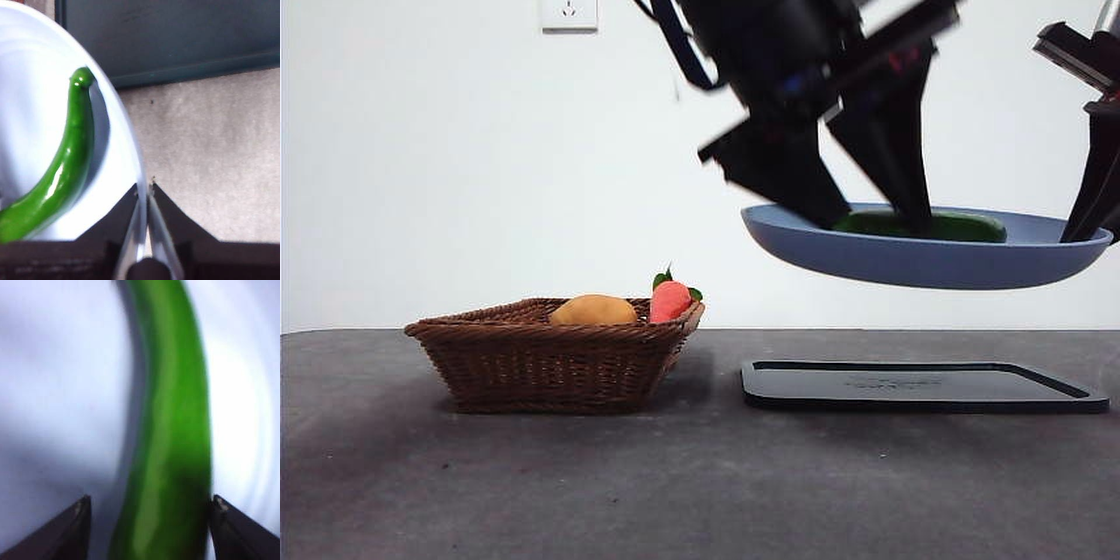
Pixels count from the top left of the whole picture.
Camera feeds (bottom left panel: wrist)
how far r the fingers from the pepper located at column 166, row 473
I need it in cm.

1.7

